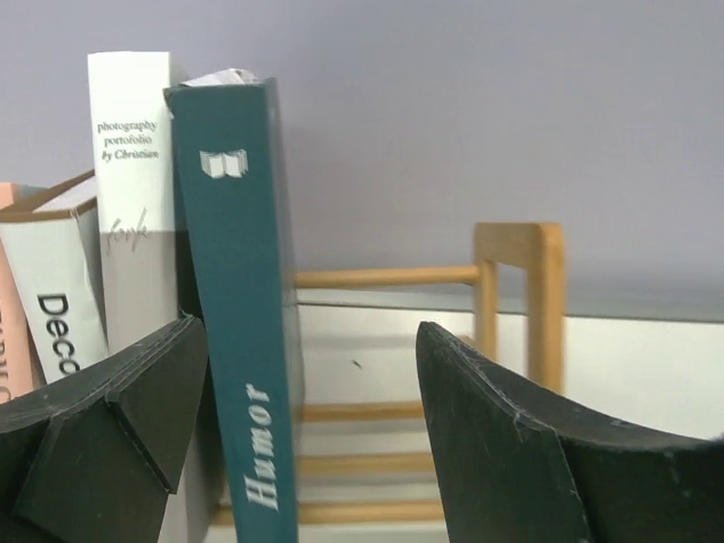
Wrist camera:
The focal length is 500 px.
<question>Which way sideways should the teal book at (227, 150) move so that it sits halfway across the photo horizontally?</question>
<answer>right</answer>
<question>The thick white book at (46, 223) stays where it is. Does the teal book at (227, 150) need to be moved left or right to reach it?</question>
<answer>left</answer>
<question>If the gripper travels 4 centimetres the way it's pointing, do its fingertips pass the point level with the thick white book at (46, 223)?</question>
<answer>no</answer>
<question>Is advancing the gripper 4.2 centimetres enough to take its fingertips past the teal book at (227, 150)?</question>
<answer>no</answer>
